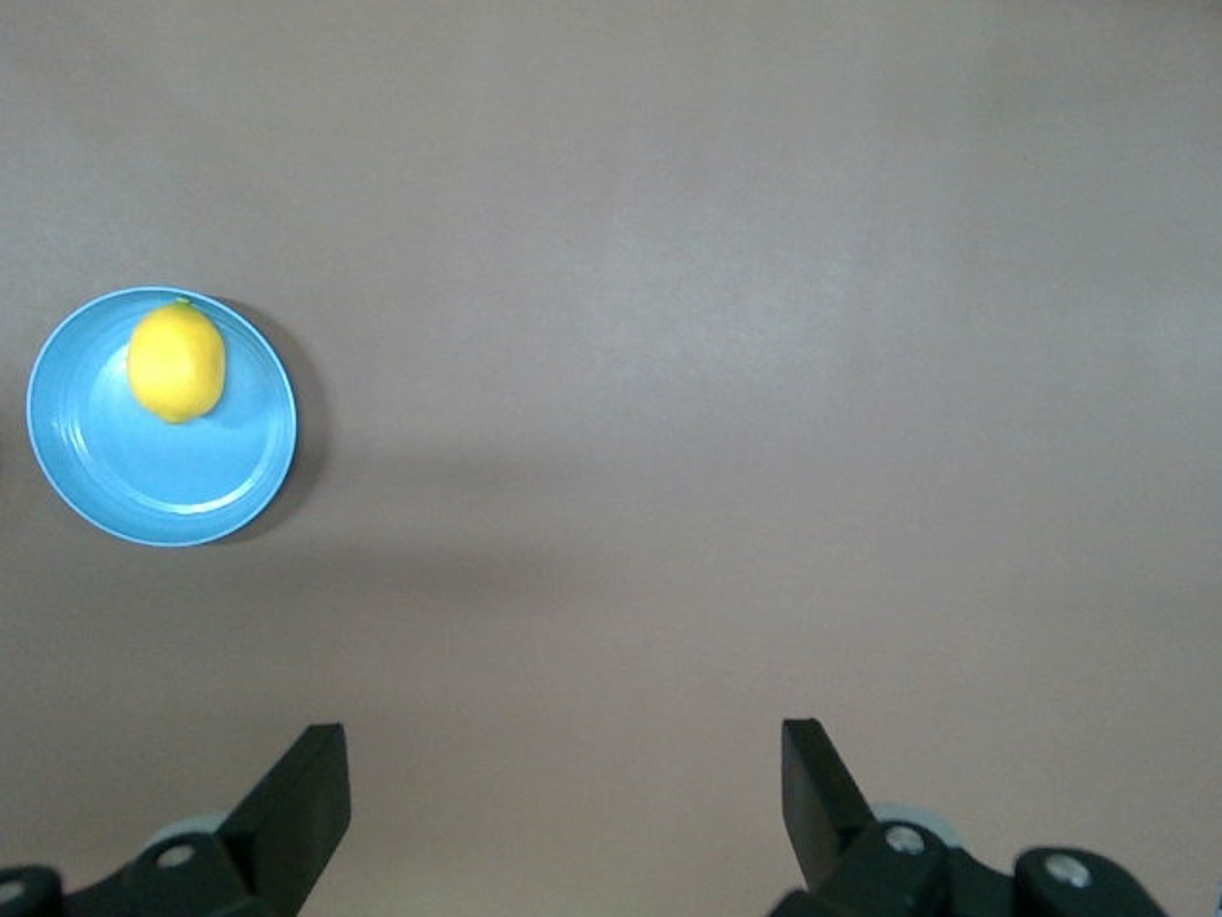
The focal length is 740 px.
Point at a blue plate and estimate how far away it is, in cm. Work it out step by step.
Location: (155, 482)
Opposite edges: (27, 416), (294, 416)
Size in the image = 294 - 27 = 267 px
True size: about 19.6 cm
Distance = focal length * true size / size in the image = 740 * 19.6 / 267 = 54.3 cm
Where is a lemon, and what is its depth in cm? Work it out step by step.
Location: (176, 352)
Opposite edges: (154, 309), (198, 415)
Size in the image = sqrt((198 - 154)^2 + (415 - 309)^2) = 115 px
True size: about 8.0 cm
Distance = focal length * true size / size in the image = 740 * 8.0 / 115 = 51.5 cm
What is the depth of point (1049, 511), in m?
0.626
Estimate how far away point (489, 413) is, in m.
0.595
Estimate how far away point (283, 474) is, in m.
0.571
